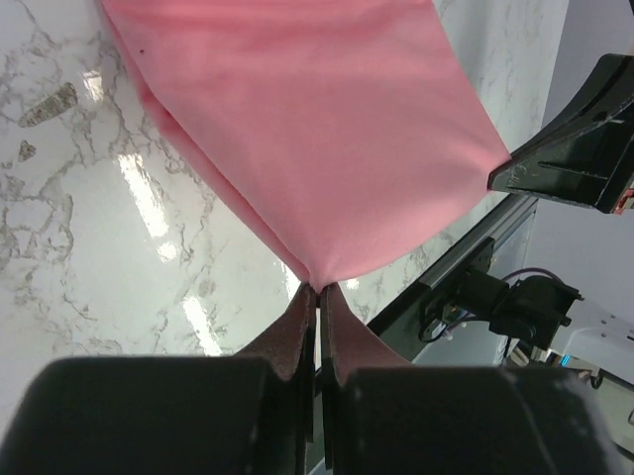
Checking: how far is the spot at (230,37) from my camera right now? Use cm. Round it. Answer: Approx. 19 cm.
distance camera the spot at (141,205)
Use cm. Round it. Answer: Approx. 21 cm.
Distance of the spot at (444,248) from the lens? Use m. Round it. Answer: Approx. 0.52 m.
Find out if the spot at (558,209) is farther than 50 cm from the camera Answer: Yep.
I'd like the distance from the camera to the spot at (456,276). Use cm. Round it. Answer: Approx. 55 cm.
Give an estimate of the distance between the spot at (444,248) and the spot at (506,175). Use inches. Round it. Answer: Approx. 10 in.
